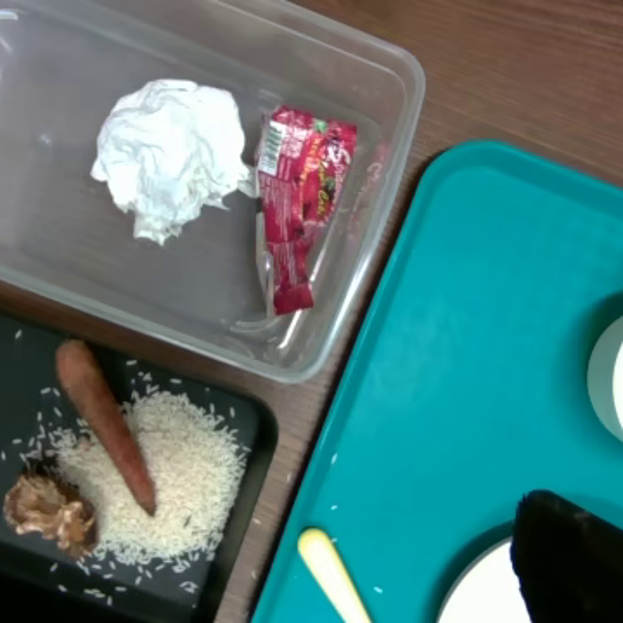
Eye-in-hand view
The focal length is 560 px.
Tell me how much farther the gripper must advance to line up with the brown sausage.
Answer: 23.1 cm.
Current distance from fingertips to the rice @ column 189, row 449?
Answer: 29.7 cm.
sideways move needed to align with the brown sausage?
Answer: Left 10.4 cm.
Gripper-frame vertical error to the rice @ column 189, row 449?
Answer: Down 17.9 cm.
